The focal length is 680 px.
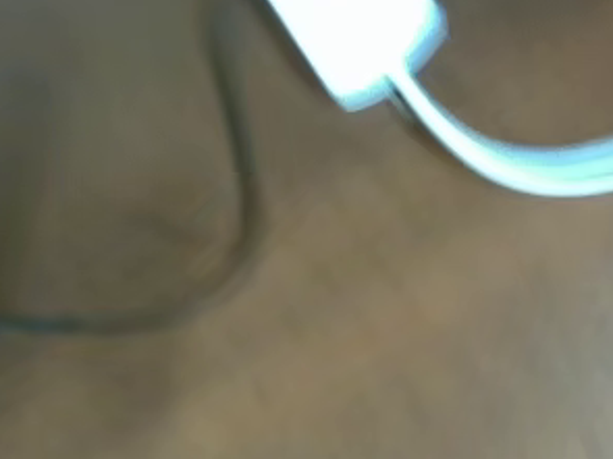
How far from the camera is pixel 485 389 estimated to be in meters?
0.298

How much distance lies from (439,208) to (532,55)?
0.086m

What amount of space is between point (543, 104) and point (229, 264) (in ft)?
0.556

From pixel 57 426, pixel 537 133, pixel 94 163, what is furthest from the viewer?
pixel 94 163

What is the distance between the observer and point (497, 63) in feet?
1.083

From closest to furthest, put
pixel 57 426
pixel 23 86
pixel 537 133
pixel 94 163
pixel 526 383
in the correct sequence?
1. pixel 526 383
2. pixel 537 133
3. pixel 57 426
4. pixel 94 163
5. pixel 23 86

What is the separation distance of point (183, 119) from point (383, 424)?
190mm

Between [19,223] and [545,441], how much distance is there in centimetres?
29.6

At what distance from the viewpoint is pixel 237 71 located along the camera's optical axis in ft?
1.195

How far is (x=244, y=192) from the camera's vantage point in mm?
348

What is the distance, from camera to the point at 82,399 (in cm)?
34.5

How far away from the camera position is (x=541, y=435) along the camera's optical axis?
28.8 centimetres

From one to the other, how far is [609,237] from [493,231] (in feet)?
0.165

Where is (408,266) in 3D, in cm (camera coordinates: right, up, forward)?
(4.8, -1.8, 31.9)

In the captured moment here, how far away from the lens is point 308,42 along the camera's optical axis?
1.087 ft

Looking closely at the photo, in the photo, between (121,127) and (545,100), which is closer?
(545,100)

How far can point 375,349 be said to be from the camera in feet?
1.031

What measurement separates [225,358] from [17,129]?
0.608ft

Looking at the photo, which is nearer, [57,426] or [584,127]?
[584,127]

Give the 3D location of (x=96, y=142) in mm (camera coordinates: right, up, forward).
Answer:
(-116, 48, 377)

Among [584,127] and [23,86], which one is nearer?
[584,127]

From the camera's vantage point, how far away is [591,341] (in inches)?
11.51

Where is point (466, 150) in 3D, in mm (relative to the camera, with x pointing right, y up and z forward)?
(76, 37, 324)
